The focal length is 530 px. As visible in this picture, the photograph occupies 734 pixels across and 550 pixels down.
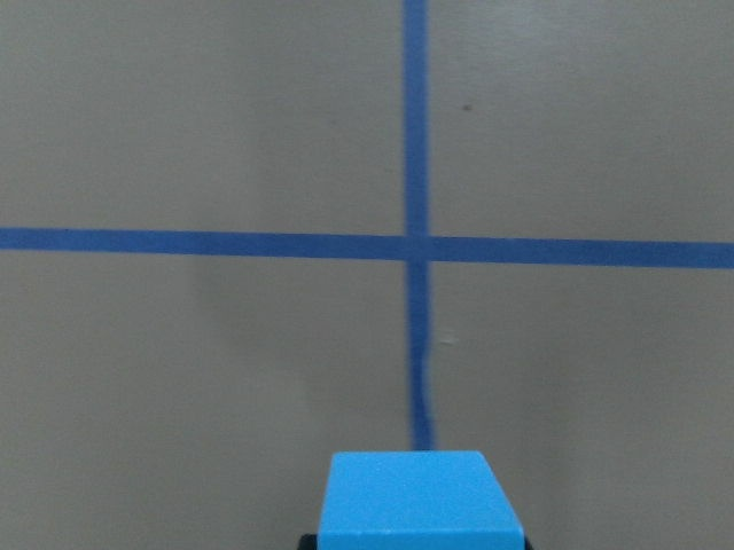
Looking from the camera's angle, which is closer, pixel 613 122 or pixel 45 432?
pixel 613 122

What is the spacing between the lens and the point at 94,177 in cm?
23.2

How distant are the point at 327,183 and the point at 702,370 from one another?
166 mm

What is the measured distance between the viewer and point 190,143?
0.227 m

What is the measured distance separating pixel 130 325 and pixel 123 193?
0.191 feet

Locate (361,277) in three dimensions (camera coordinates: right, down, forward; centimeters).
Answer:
(-0.2, 0.2, 22.0)

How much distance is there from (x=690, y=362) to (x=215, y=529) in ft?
0.684

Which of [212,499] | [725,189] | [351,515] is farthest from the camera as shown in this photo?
[212,499]

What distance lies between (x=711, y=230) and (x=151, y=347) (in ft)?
0.768

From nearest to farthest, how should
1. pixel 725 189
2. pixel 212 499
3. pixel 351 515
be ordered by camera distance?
pixel 351 515 → pixel 725 189 → pixel 212 499

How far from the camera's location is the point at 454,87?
0.214 meters

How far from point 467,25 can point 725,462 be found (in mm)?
200

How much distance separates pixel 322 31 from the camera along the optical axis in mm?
220

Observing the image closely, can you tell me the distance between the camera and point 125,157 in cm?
23.0

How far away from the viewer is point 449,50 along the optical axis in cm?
21.4

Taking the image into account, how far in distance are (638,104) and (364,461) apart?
0.170 m

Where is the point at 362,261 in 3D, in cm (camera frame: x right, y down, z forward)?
(-0.2, -0.5, 22.0)

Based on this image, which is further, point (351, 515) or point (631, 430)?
point (631, 430)

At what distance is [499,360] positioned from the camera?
0.214 m

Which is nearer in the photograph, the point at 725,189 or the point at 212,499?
the point at 725,189

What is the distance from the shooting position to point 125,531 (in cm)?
23.4

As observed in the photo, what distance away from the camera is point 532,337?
213 millimetres

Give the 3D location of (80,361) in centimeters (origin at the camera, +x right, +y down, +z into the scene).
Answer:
(-12.7, 3.9, 23.5)
